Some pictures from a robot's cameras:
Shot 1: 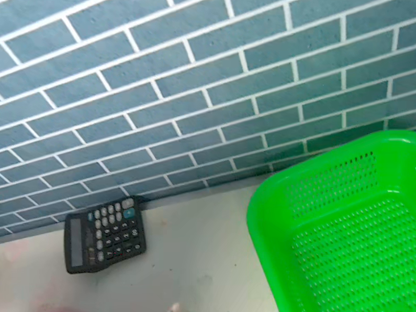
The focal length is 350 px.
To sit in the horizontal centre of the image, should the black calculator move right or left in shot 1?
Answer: Right
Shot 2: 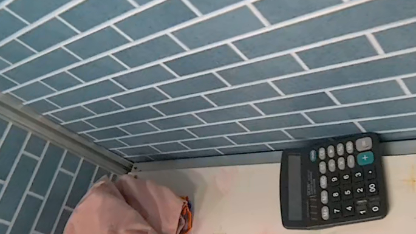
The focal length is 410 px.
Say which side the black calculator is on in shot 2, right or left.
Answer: Right
